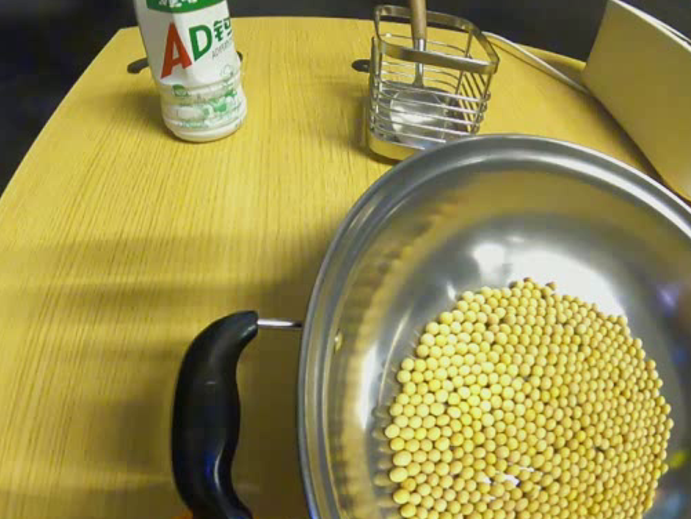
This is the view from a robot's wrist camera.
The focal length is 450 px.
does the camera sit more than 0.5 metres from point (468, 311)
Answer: No.
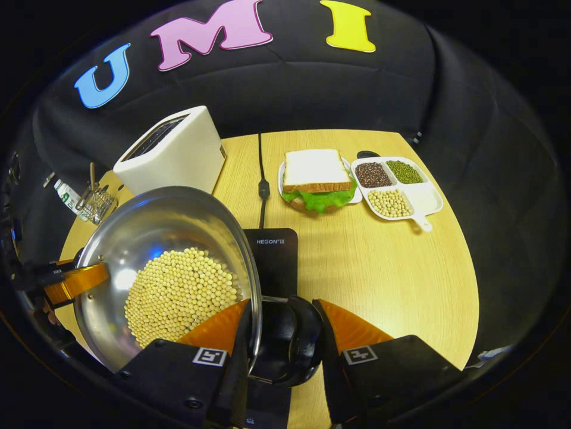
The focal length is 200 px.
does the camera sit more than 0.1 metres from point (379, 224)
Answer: Yes.
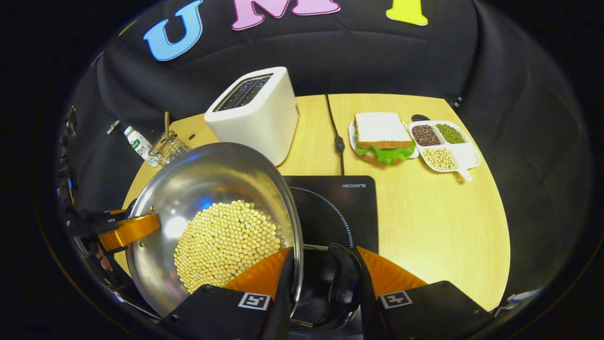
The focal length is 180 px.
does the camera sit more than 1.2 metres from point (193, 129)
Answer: No.
